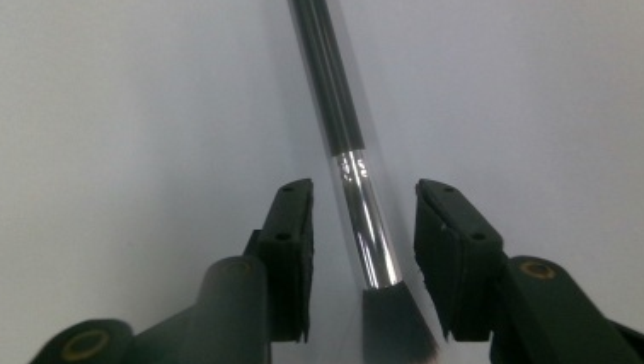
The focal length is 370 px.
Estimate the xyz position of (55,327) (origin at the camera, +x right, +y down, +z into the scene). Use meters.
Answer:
(-0.100, 0.055, 0.140)

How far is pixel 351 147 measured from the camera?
12.3 centimetres

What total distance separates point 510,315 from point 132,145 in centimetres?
13.5

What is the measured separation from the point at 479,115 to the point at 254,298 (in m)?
0.105

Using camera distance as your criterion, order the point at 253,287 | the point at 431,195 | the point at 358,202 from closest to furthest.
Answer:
the point at 253,287 → the point at 431,195 → the point at 358,202

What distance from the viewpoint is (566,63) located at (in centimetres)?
12.8

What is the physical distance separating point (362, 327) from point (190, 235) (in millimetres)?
71

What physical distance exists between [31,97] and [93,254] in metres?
0.065

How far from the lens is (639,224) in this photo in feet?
0.407

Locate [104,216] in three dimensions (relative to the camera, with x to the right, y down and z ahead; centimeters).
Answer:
(-8.2, 1.3, 14.0)

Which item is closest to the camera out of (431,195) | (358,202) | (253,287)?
(253,287)

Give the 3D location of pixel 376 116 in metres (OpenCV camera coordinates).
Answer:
(0.020, -0.024, 0.133)

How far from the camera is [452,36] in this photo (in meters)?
0.131

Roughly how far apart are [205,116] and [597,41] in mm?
143

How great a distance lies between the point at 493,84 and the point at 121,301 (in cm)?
15.8

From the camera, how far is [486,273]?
71 millimetres

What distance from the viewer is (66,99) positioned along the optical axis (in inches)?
5.63

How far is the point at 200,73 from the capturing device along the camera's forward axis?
13.9cm

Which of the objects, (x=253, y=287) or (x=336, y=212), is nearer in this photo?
(x=253, y=287)

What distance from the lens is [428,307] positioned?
12.9 centimetres

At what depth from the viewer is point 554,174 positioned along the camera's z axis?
0.127 metres

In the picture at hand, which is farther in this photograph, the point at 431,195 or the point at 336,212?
the point at 336,212
